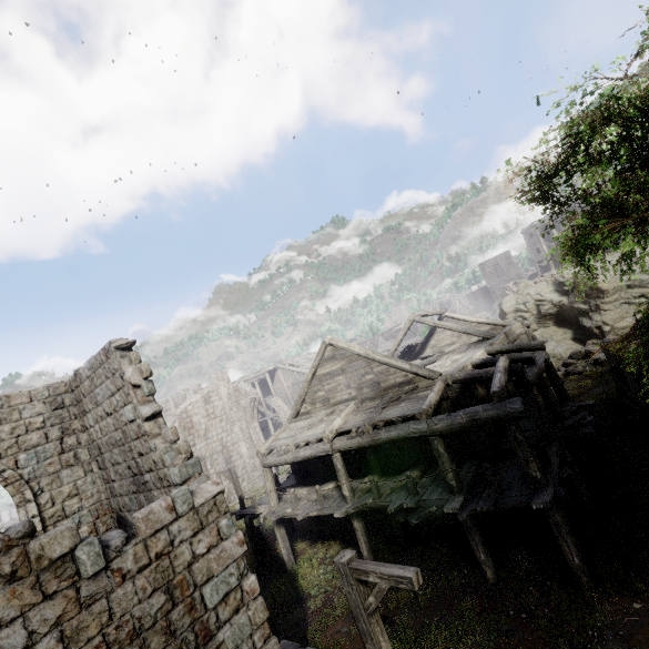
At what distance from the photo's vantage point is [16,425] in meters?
9.64

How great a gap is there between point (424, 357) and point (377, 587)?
21.2 metres

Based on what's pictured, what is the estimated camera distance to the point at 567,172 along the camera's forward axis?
6.19 meters

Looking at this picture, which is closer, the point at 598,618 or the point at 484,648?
the point at 598,618

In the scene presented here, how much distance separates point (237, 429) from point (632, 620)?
2999cm

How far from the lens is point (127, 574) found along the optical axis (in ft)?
18.7

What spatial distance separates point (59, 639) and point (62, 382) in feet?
25.1

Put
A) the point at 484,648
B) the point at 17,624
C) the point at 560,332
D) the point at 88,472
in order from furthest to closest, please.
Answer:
the point at 560,332 → the point at 88,472 → the point at 484,648 → the point at 17,624

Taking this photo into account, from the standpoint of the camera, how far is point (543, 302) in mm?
30860

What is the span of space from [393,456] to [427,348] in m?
14.8

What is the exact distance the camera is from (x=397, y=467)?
14534 millimetres

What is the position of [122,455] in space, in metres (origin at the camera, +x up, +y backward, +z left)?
(-3.39, -9.16, 5.18)

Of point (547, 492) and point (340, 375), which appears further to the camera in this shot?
point (340, 375)

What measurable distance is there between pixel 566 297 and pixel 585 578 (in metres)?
26.2

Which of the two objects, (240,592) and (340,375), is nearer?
(240,592)

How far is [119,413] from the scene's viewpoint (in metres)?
8.89

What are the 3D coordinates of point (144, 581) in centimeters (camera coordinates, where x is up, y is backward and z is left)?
(-424, -581, 294)

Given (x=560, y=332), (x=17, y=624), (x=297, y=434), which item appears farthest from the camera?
(x=560, y=332)

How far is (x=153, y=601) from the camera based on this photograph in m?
5.80

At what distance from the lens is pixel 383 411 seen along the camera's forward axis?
13384mm

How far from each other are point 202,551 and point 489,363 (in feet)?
39.4

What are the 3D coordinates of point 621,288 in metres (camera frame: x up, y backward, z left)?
(2.51, -25.52, -21.62)

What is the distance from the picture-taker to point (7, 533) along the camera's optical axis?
5010mm
